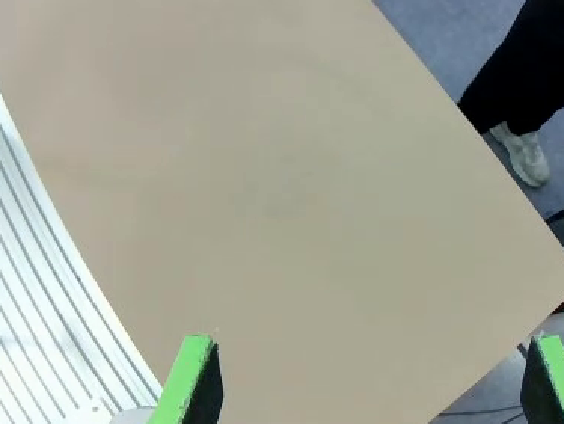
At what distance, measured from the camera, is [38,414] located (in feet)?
2.61

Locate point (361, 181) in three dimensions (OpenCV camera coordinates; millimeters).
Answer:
(113, -43, 779)

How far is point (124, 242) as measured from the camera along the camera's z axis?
73.5 cm

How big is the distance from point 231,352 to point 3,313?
0.42 meters

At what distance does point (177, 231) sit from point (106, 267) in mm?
111

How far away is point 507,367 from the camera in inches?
63.46

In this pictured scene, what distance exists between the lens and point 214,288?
0.73m

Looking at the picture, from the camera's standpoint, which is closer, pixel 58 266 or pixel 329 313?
pixel 329 313

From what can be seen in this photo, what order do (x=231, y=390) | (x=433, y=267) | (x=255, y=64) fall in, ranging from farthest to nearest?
(x=255, y=64) → (x=433, y=267) → (x=231, y=390)

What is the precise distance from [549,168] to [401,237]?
4.323 ft

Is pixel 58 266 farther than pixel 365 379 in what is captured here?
Yes

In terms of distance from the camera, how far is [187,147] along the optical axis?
0.78 meters

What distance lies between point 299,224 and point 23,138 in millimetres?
437

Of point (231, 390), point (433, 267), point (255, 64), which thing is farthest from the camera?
point (255, 64)

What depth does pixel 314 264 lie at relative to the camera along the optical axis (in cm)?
74.3

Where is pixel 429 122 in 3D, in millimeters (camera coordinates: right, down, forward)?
(224, -137, 813)

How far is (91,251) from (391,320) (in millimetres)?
424

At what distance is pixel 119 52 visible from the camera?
0.81 meters

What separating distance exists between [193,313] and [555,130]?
1.65m

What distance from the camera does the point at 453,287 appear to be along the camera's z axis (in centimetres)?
74.7

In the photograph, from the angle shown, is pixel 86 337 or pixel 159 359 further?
pixel 86 337

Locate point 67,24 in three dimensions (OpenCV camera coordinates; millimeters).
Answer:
(-360, -301, 818)

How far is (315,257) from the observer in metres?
0.75
